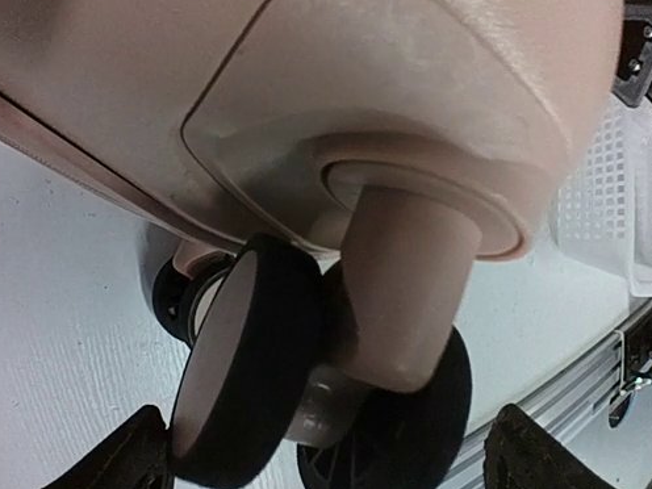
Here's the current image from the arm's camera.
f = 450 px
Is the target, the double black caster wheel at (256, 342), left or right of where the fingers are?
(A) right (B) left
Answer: (B)
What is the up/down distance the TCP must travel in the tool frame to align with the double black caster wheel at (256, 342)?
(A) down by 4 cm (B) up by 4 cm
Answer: (B)
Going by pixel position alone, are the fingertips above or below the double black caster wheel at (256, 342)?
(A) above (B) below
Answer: (B)
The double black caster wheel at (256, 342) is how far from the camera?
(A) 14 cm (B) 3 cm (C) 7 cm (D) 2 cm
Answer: (C)
